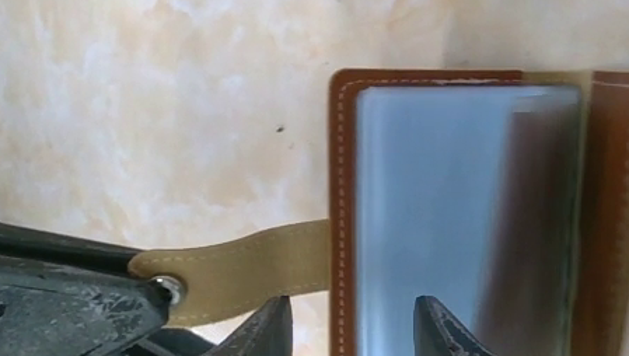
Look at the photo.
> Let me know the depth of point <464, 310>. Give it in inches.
Roughly 6.2 inches from the viewpoint.
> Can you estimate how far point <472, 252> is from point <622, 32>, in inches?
Approximately 3.0 inches.
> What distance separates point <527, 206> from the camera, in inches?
Depth: 6.3 inches.
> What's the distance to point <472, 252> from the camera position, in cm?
Point <472, 252> sits about 15.6 centimetres away.
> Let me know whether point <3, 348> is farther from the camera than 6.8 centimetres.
Yep.
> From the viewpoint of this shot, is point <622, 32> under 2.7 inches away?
Nope.
